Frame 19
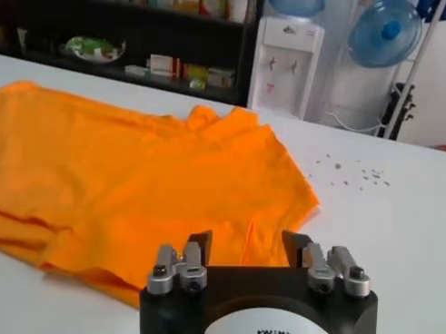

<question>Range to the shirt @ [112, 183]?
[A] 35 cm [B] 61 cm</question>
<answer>A</answer>
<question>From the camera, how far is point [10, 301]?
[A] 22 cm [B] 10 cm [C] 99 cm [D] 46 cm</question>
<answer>A</answer>
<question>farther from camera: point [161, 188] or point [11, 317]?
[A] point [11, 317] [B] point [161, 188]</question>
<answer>B</answer>
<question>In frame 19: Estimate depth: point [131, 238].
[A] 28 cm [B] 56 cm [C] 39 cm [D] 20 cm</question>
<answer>A</answer>
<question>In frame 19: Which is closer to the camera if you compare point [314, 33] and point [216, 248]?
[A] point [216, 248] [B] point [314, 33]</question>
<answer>A</answer>
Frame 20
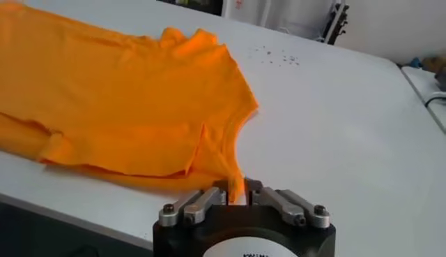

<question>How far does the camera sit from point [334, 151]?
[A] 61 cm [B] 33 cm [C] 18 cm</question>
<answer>B</answer>
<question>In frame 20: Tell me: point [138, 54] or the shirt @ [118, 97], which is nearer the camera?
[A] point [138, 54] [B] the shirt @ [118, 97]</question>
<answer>B</answer>
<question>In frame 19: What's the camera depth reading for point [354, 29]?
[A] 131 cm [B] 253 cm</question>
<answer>A</answer>
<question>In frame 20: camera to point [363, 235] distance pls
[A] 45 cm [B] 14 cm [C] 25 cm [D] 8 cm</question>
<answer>C</answer>
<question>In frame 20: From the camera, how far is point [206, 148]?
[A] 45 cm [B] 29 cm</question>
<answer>B</answer>
